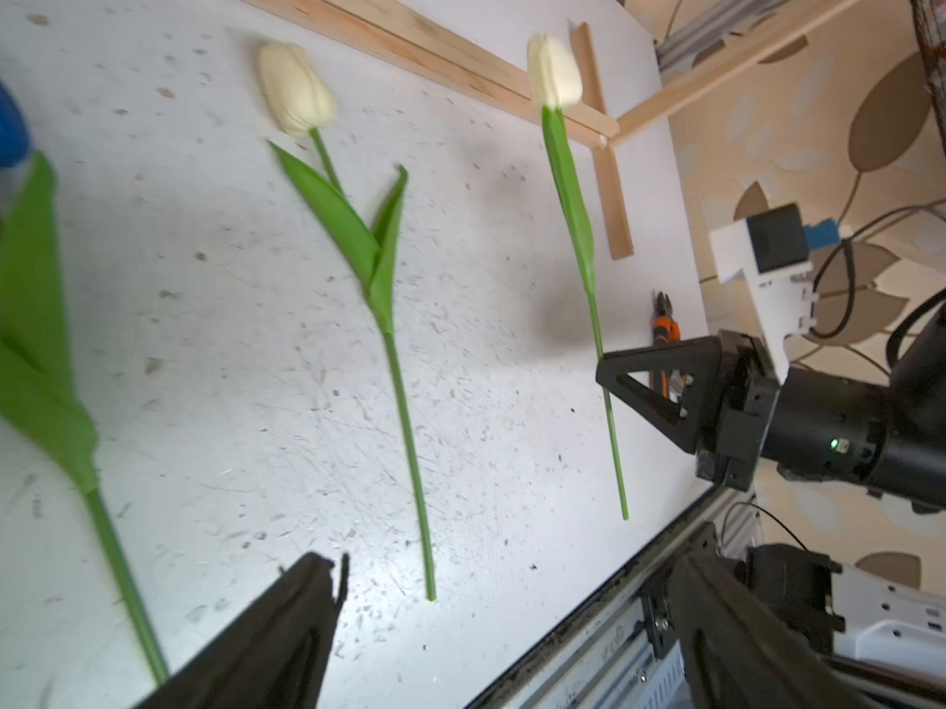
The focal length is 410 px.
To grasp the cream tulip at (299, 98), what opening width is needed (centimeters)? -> The breadth of the cream tulip at (299, 98) is about 3.2 centimeters.
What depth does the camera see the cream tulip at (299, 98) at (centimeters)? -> Looking through the camera, the cream tulip at (299, 98) is about 23.0 centimeters away.
